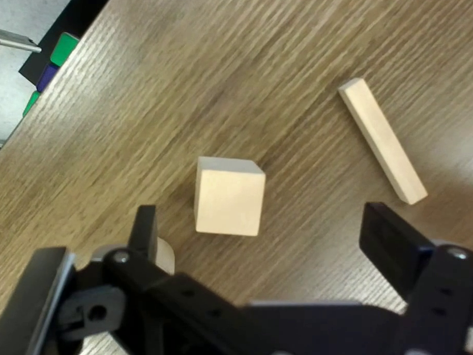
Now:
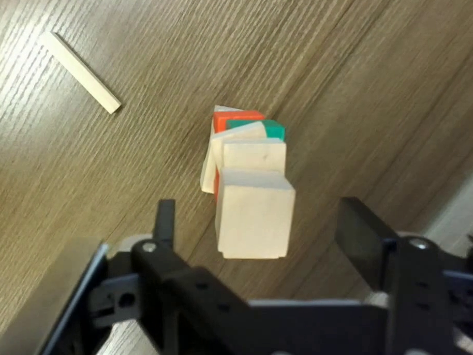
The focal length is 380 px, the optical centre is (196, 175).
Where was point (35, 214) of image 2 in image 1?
hidden
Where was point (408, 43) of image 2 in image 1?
out of view
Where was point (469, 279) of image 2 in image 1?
on the gripper
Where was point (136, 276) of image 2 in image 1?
on the gripper
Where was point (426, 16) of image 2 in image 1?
out of view
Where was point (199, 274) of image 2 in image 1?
on the gripper
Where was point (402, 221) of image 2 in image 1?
out of view
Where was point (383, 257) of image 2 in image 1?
on the gripper
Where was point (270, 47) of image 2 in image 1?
out of view
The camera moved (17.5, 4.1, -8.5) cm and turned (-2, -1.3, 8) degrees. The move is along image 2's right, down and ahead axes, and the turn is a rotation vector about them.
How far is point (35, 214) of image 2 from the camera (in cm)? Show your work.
In image 1: hidden, so can't triangulate
Depth ≈ 31.5 cm
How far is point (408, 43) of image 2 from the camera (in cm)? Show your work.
In image 1: out of view, so can't triangulate
Depth ≈ 28.5 cm
